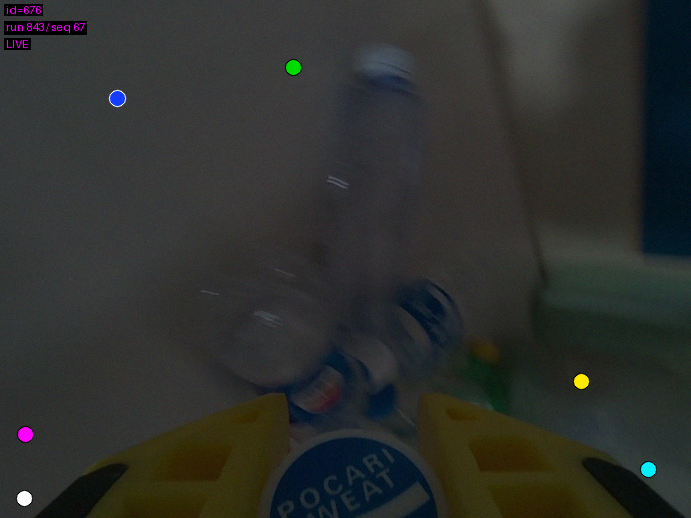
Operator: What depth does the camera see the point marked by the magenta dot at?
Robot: 16.8 cm
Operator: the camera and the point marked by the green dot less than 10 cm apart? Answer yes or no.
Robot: No
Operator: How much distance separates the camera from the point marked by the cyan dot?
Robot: 36.1 cm
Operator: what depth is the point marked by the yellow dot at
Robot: 43.3 cm
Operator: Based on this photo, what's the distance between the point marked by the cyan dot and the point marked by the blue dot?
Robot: 47.2 cm
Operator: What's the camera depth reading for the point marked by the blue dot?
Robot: 17.8 cm
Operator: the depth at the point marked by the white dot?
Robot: 17.1 cm
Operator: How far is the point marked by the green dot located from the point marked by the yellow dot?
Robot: 40.7 cm
